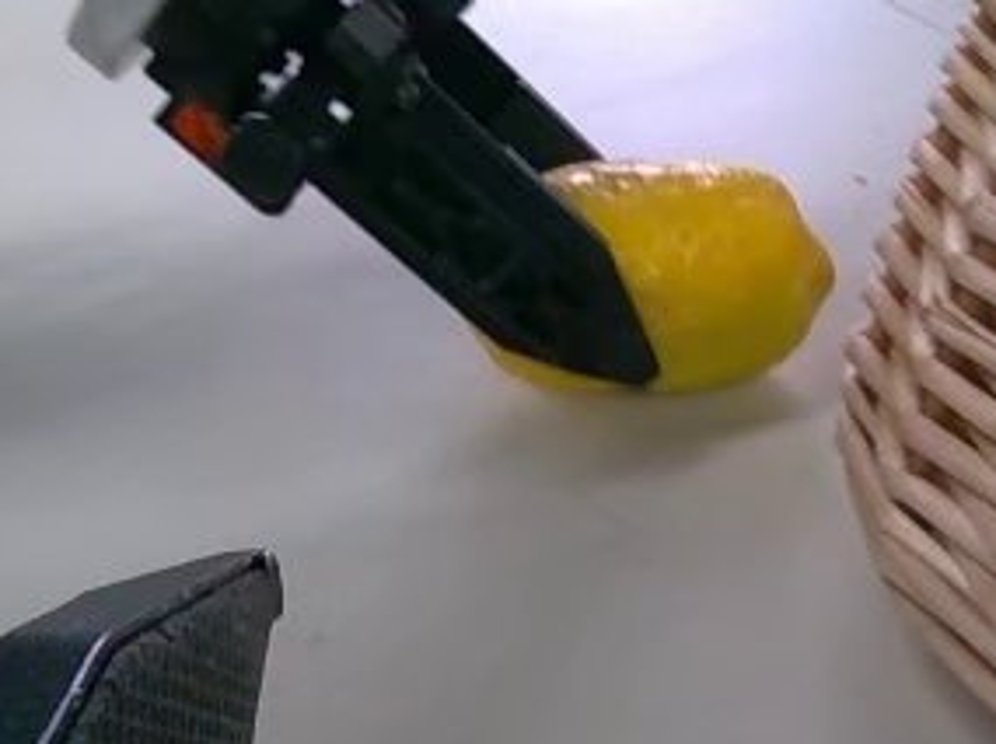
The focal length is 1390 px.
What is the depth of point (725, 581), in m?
0.24
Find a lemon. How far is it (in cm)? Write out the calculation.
Pixel: (725, 267)
Endpoints: (662, 166), (764, 372)
Size in the image = sqrt((764 - 662)**2 + (372 - 166)**2) = 230 px
Actual size ~ 4.5 cm
Distance = focal length * actual size / size in the image = 1390 * 4.5 / 230 = 27.2 cm
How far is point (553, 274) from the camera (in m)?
0.25
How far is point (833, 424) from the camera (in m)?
0.27
